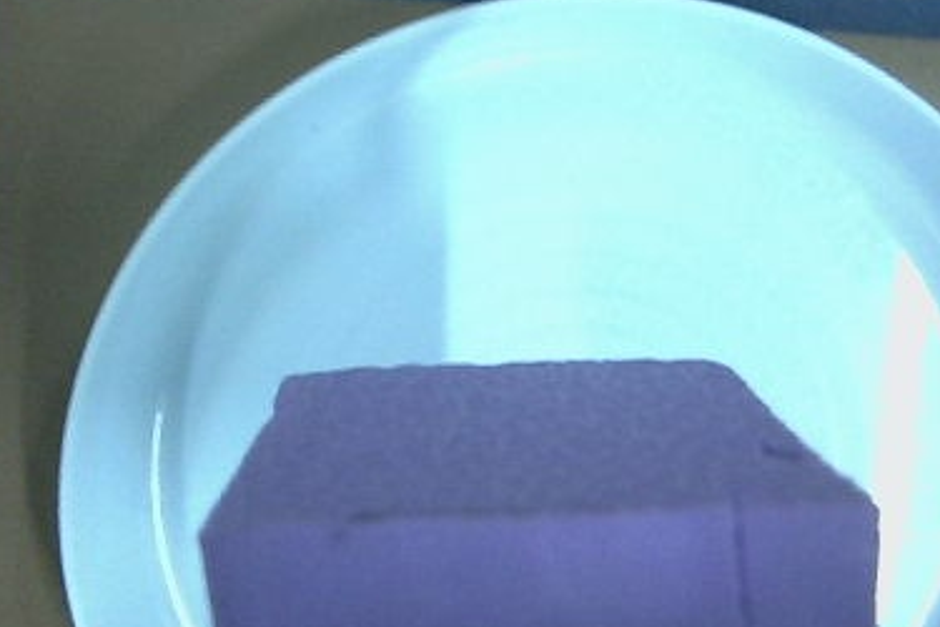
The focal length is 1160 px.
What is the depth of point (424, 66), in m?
0.219
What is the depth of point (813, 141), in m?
0.223
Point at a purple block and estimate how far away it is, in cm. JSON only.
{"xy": [512, 563], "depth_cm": 10.9}
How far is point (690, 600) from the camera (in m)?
0.109
